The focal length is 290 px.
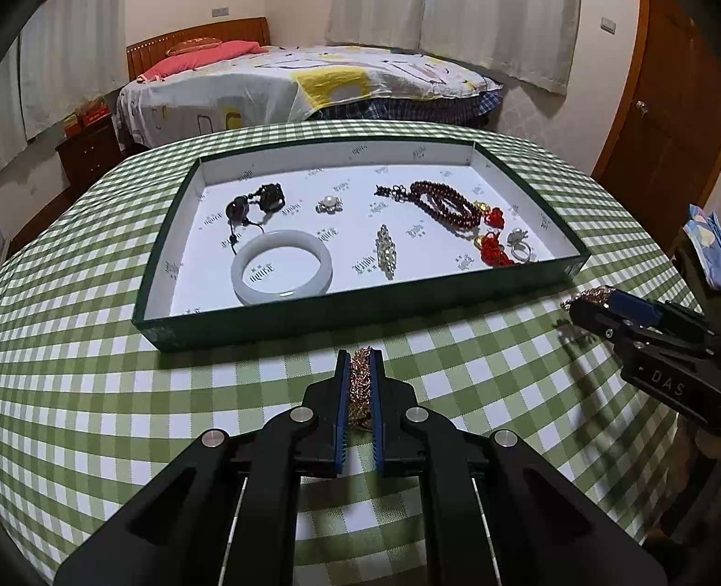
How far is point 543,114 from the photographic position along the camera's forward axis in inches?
44.77

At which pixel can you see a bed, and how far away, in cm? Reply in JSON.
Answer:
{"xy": [291, 88], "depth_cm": 42.8}

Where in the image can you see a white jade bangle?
(282, 267)

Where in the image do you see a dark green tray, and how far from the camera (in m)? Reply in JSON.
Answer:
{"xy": [314, 310], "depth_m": 0.142}

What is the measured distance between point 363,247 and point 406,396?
13.9cm

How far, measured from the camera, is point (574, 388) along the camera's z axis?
0.143 metres

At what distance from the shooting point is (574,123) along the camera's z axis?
1042 mm

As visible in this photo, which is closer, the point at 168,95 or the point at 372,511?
the point at 372,511

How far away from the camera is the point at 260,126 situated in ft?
1.444

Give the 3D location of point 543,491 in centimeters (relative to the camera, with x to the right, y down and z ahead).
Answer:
(4.3, 4.6, 4.4)

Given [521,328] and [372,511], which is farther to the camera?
[521,328]

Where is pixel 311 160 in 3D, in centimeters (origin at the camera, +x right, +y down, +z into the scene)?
(-5.3, -14.2, 27.9)

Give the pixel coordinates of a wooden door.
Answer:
[670, 130]

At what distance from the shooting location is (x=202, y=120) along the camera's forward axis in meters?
0.642

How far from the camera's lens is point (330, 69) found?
0.481 metres

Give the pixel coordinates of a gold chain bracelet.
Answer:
(360, 389)

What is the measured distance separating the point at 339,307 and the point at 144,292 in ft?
0.386

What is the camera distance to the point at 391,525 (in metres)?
0.098

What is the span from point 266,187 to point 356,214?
8.4 cm

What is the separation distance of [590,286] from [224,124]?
0.824 metres

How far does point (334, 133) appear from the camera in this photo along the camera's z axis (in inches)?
16.10

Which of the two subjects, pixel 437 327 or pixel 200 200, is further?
pixel 200 200

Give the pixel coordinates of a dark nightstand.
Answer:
(90, 151)
